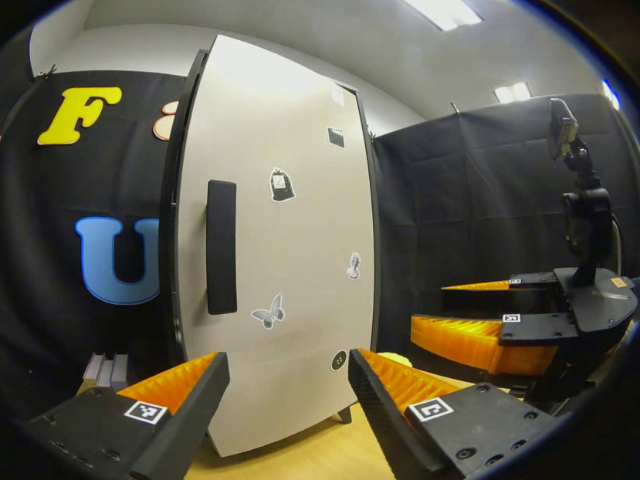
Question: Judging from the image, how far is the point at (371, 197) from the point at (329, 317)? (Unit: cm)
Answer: Best guess: 26.4 centimeters.

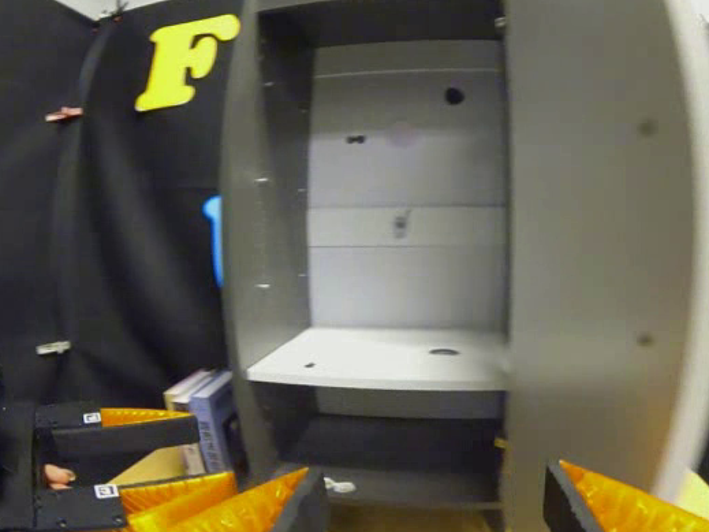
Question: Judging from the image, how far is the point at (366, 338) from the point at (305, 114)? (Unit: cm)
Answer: Best guess: 44.9 centimeters.

